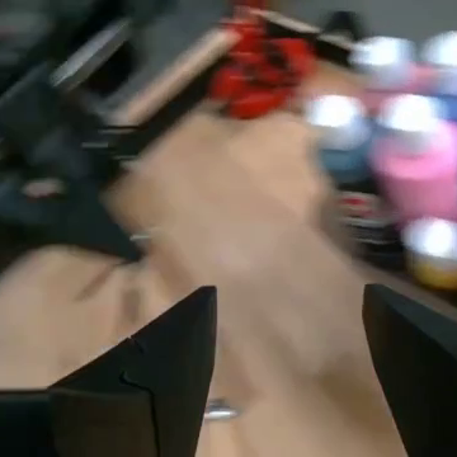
The white cap near (381, 59) sits 26.4 cm from the camera.
In gripper coordinates, the vertical delta from the gripper's pointing axis to the white cap near (381, 59) is 6.5 cm up.
